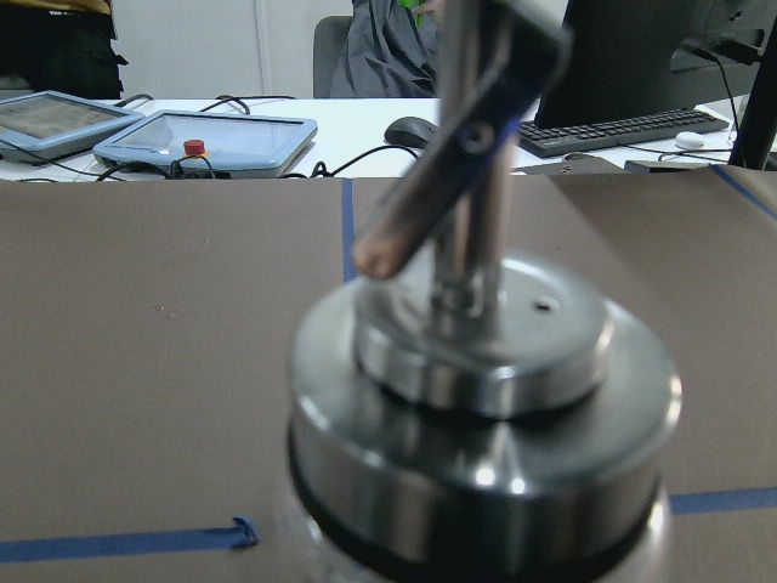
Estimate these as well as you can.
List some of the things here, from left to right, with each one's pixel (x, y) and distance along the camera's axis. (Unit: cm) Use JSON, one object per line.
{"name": "light blue tablet", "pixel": [44, 126], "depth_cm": 92.2}
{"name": "red emergency stop button", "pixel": [192, 147], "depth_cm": 79.7}
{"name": "light blue tablet", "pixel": [234, 146], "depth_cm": 86.6}
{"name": "blue tape strip", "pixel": [244, 535], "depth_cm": 24.5}
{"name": "black office chair", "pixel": [330, 33], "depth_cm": 156.9}
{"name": "blue tape strip", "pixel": [347, 214], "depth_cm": 51.1}
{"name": "black computer mouse", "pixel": [408, 131], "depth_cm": 96.1}
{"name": "stainless steel manual grinder", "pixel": [465, 409], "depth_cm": 12.8}
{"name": "black keyboard", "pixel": [557, 141], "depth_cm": 95.7}
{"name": "black monitor", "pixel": [630, 58], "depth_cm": 62.2}
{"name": "white computer mouse", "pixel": [685, 140], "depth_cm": 99.0}
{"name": "blue tape strip", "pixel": [756, 498], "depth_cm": 26.6}

